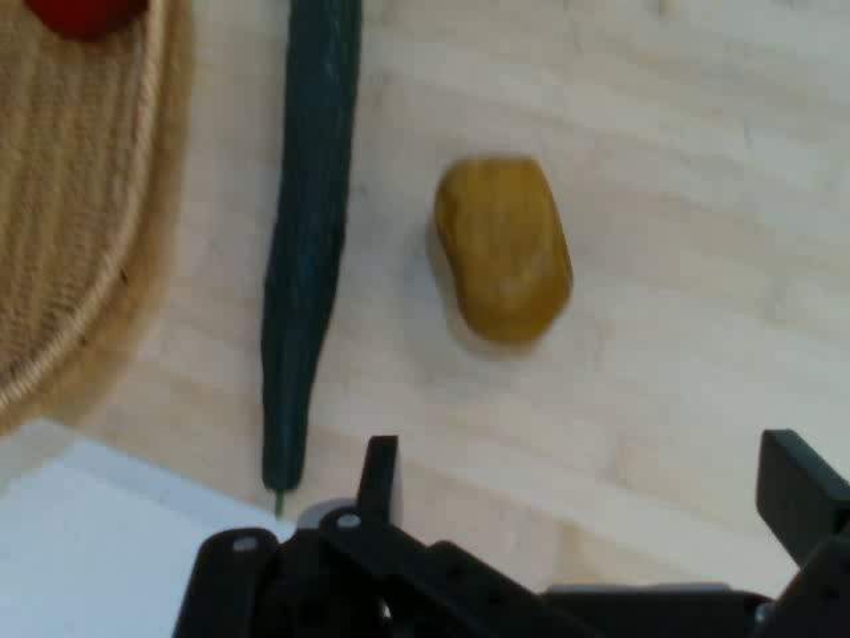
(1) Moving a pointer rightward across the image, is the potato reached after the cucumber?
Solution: yes
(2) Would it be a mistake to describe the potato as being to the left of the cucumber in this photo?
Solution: yes
